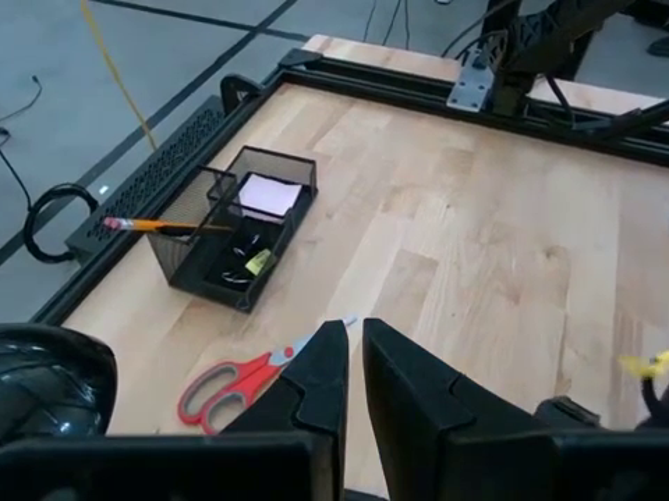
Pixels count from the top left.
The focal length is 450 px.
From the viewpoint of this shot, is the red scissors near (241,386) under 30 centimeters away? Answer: no
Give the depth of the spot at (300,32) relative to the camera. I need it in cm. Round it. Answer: The camera is 274 centimeters from the spot at (300,32).
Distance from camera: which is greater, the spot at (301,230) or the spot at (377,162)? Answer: The spot at (377,162) sits farther back.
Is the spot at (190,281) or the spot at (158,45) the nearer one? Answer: The spot at (190,281) is the nearer one.
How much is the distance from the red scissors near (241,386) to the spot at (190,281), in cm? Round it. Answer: They're about 14 centimeters apart.
